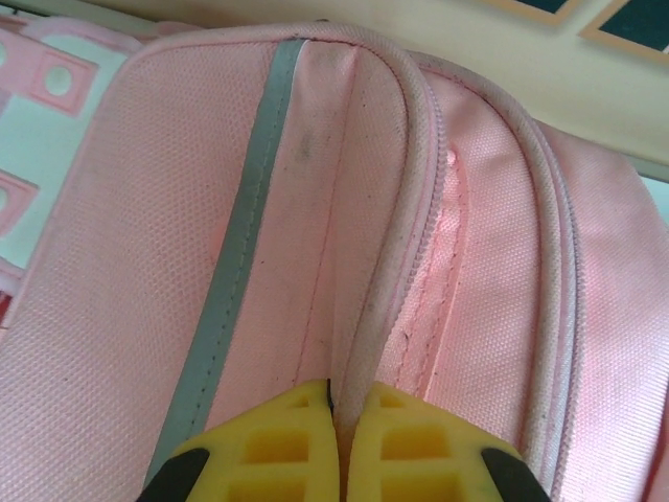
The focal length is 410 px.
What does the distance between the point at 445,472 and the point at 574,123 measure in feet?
1.594

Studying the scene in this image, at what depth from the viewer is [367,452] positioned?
0.063m

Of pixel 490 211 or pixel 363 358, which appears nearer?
pixel 363 358

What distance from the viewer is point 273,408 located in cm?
7.7

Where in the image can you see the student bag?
(157, 261)

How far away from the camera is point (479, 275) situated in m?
0.107

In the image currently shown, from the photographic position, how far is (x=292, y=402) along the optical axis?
0.262ft

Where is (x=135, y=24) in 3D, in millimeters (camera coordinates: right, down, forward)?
(-177, -206, 368)

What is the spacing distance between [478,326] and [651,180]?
518 mm

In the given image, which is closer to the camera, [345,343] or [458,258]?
[345,343]

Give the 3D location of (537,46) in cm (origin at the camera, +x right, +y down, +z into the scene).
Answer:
(18.3, -18.4, 36.4)

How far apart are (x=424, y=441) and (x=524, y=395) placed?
41 mm

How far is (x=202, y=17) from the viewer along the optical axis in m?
0.370

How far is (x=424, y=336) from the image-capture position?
102mm

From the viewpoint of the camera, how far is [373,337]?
76 millimetres

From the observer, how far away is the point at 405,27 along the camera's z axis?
1.182ft

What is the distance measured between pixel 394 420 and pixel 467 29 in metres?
0.376

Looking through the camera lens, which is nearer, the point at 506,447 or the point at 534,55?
the point at 506,447
